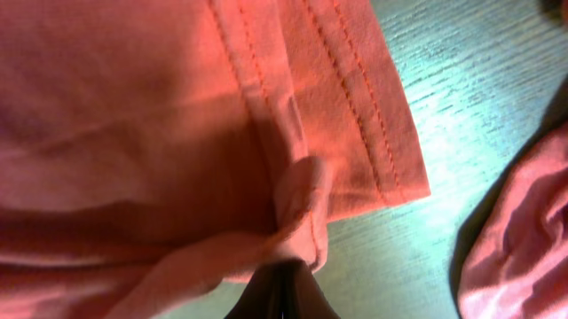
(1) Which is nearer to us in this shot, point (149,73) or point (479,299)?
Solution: Point (149,73)
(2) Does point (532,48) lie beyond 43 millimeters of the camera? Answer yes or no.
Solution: Yes
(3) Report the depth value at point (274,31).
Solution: 68 millimeters
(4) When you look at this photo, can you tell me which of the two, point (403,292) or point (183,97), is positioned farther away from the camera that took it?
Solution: Point (403,292)
